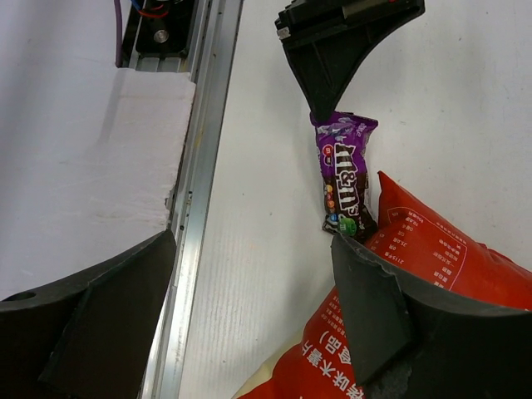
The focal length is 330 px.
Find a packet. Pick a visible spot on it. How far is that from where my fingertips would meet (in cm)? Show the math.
Where the fingertips would meet: pixel (252, 240), depth ≈ 14.9 cm
Packet: pixel (342, 174), depth ≈ 30.4 cm
Ahead = object depth − fingertip depth = 30.4 − 14.9 = 15.5 cm
Right of the fingertips ≈ 7.8 cm
Down from the fingertips ≈ -4.4 cm
Straight-line distance = √(ahead² + right² + down²) = √(15.5² + 7.8² + (-4.4)²) = 17.9 cm
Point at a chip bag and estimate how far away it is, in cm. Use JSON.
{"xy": [440, 266], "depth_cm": 23.4}
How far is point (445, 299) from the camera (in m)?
0.07
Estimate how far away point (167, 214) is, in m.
0.36
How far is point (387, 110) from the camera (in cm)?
36.1
